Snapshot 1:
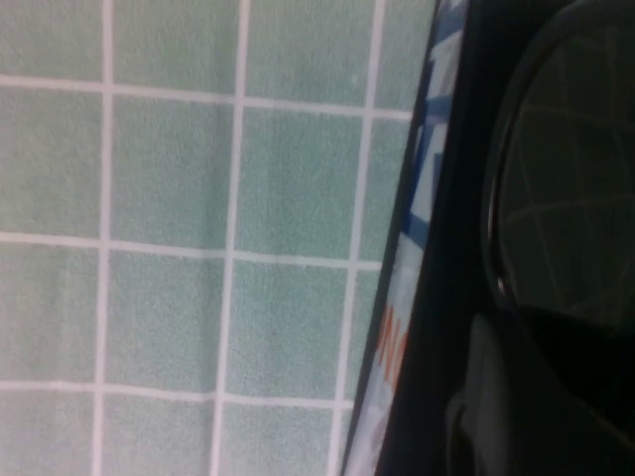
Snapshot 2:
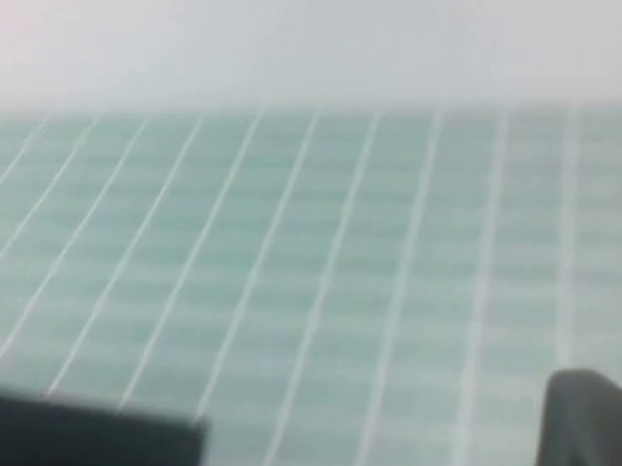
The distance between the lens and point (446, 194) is 29 in.
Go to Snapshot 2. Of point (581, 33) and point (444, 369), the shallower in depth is point (444, 369).
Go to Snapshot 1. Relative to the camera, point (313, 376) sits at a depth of 8 in.
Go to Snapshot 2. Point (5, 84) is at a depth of 35 in.
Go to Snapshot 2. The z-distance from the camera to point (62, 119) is 36 in.
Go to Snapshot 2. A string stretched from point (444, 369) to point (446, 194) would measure 7 in.
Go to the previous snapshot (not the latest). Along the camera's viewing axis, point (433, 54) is 7 in out.
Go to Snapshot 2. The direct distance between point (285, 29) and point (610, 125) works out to 10 in.
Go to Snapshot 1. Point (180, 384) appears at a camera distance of 8 in.
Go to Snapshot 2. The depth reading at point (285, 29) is 32 in.
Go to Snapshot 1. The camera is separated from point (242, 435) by 8 in.
